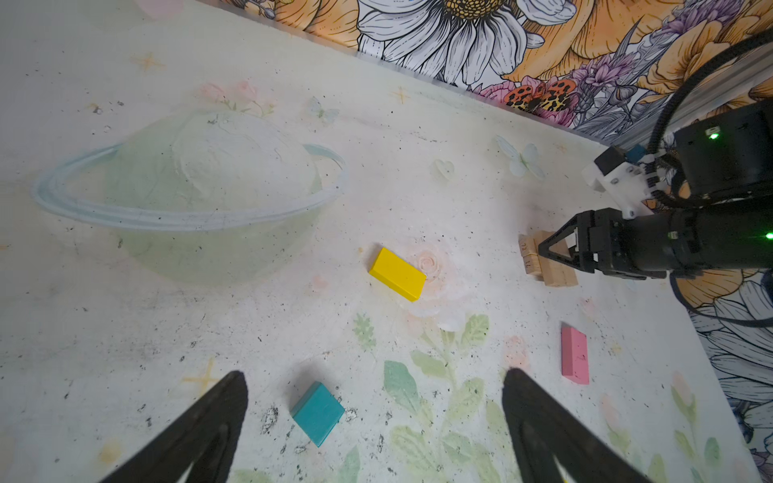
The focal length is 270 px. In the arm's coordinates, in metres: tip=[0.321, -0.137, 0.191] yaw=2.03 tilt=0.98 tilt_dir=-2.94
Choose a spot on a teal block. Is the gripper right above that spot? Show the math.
Teal block: pixel (318, 413)
Where the gripper would land: (303, 383)
Offset right in the picture ≈ 0.010 m
Offset up in the picture ≈ -0.020 m
Picture right, in the arm's axes = (cos(yaw), sin(yaw)) = (cos(2.03), sin(2.03)) = (-0.443, 0.896)
Picture up, in the arm's axes = (-sin(yaw), cos(yaw)) = (-0.896, -0.443)
Move = offset right × picture right + offset up × picture up = 0.010 × (-0.443, 0.896) + (-0.020) × (-0.896, -0.443) = (0.013, 0.018) m
Target = tip + move = (0.321, -0.137) + (0.013, 0.018) = (0.334, -0.119) m
Length of the move = √(0.013² + 0.018²) = 0.022 m
Lined up (within 0.02 m)? 0.022 ≥ 0.02, so no
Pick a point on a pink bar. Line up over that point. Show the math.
Pink bar: pixel (575, 355)
Where the gripper would land: (303, 383)
Offset right in the picture ≈ 0.341 m
Offset up in the picture ≈ 0.024 m
Picture right, in the arm's axes = (cos(yaw), sin(yaw)) = (cos(2.03), sin(2.03)) = (-0.443, 0.896)
Picture up, in the arm's axes = (-sin(yaw), cos(yaw)) = (-0.896, -0.443)
Move = offset right × picture right + offset up × picture up = 0.341 × (-0.443, 0.896) + 0.024 × (-0.896, -0.443) = (-0.173, 0.295) m
Target = tip + move = (0.321, -0.137) + (-0.173, 0.295) = (0.148, 0.158) m
Length of the move = √((-0.173)² + 0.295²) = 0.342 m
Lined up to begin with (within 0.02 m)? 0.342 ≥ 0.02, so no
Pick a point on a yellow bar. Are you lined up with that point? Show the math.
Yellow bar: pixel (397, 274)
Where the gripper would land: (303, 383)
Offset right in the picture ≈ 0.089 m
Offset up in the picture ≈ 0.100 m
Picture right, in the arm's axes = (cos(yaw), sin(yaw)) = (cos(2.03), sin(2.03)) = (-0.443, 0.896)
Picture up, in the arm's axes = (-sin(yaw), cos(yaw)) = (-0.896, -0.443)
Move = offset right × picture right + offset up × picture up = 0.089 × (-0.443, 0.896) + 0.100 × (-0.896, -0.443) = (-0.129, 0.035) m
Target = tip + move = (0.321, -0.137) + (-0.129, 0.035) = (0.192, -0.102) m
Length of the move = √((-0.129)² + 0.035²) = 0.134 m
Lined up (within 0.02 m)? 0.134 ≥ 0.02, so no
